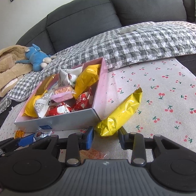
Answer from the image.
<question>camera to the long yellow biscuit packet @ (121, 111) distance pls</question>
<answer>approximately 13.3 centimeters</answer>
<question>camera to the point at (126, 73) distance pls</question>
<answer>approximately 28.9 centimeters</answer>
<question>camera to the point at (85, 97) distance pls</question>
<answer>approximately 20.3 centimeters</answer>
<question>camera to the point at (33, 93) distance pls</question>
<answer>approximately 34.0 centimeters</answer>
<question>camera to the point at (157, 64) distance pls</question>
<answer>approximately 27.3 centimeters</answer>
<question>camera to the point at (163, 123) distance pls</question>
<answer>approximately 14.4 centimeters</answer>
